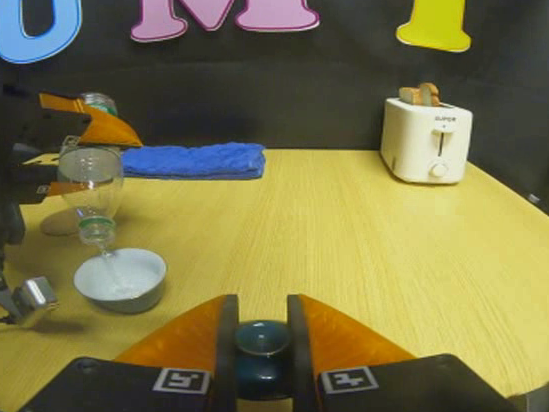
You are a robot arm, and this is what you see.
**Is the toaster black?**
No, the toaster is white.

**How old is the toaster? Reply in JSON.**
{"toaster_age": null, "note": "can't tell from the photo"}

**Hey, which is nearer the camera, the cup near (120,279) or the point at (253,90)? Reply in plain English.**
Weighing the cup near (120,279) against the point at (253,90) for camera distance, the nearer is the cup near (120,279).

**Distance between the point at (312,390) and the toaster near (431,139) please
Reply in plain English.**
Going straight from the point at (312,390) to the toaster near (431,139) covers 51 cm.

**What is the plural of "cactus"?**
The plural of "cactus" is "cacti" or "cactuses".

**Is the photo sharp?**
Not very; the image is low-resolution and a little soft.

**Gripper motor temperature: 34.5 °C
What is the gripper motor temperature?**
The gripper motor temperature is 34.5 °C.

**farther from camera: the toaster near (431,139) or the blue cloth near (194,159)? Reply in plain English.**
In this photo, of the toaster near (431,139) and the blue cloth near (194,159), the more distant one is the blue cloth.

